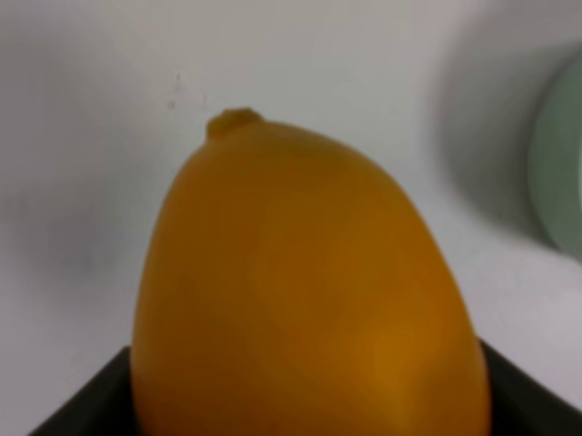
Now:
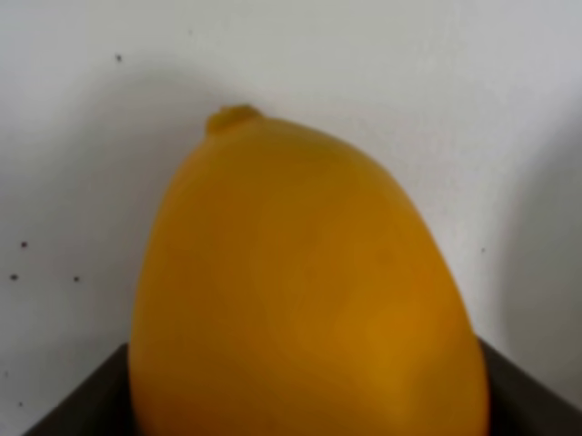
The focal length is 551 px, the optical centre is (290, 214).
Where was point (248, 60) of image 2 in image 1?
out of view
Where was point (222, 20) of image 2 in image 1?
out of view
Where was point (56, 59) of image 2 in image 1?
out of view
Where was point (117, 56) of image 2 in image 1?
out of view
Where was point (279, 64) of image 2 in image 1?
out of view
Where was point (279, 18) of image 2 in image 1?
out of view
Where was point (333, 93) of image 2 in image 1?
[325, 12]
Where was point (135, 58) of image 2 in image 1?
out of view
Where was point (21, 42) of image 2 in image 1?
out of view
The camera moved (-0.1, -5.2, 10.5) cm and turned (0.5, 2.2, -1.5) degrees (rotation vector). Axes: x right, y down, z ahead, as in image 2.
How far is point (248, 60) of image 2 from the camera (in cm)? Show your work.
Match in image 1: out of view, so can't triangulate
Depth by eye ≈ 11.2 cm
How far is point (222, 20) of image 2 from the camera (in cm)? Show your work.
Match in image 1: out of view, so can't triangulate
Depth by eye ≈ 11.0 cm
